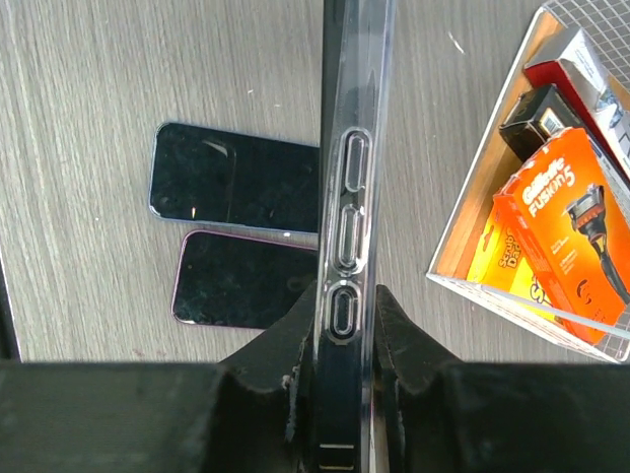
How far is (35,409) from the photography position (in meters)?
0.034

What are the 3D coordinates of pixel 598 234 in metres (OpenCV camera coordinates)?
(0.258, -0.002, 0.374)

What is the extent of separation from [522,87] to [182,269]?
0.356 metres

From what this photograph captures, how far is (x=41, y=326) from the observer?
0.312 metres

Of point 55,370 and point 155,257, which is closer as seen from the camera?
point 55,370

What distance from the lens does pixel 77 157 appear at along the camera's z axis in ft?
1.024

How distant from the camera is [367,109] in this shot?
8.7 cm

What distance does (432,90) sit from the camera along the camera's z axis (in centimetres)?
39.7

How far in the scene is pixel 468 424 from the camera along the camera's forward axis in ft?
0.103

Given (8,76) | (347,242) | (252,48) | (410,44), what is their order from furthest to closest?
(410,44) → (252,48) → (8,76) → (347,242)

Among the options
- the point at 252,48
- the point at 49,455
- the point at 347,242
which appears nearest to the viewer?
the point at 49,455

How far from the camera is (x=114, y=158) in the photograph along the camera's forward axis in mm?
319

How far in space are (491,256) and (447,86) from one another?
16.7cm

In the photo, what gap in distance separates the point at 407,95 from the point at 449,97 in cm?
4.6

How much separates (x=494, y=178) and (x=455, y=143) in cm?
5.1

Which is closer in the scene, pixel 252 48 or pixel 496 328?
pixel 252 48

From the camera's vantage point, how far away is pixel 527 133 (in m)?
0.381

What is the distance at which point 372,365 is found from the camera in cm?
8.5

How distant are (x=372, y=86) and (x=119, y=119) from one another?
0.278m

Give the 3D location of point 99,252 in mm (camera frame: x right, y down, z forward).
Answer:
(-149, 11, 320)

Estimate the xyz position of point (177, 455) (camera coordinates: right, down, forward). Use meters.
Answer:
(-0.010, 0.015, 0.032)

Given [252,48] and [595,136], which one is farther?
[595,136]

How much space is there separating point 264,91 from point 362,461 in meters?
0.315
